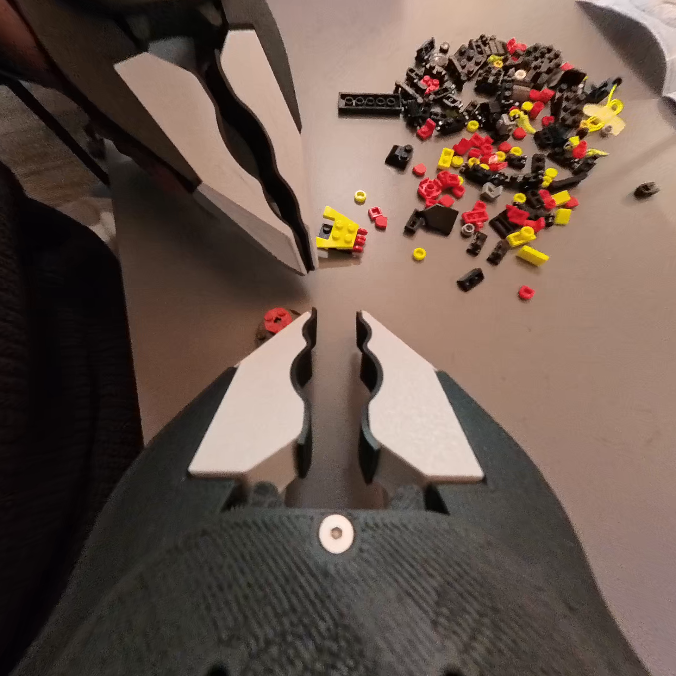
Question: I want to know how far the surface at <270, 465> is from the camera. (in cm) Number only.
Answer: 6.6

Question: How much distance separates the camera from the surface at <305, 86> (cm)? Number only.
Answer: 22.6

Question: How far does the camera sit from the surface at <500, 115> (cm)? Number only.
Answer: 21.7

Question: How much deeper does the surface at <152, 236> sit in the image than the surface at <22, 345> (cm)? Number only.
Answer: 5.7

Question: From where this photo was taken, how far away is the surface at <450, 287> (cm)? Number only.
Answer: 18.2

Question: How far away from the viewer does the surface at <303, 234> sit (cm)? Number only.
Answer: 14.5

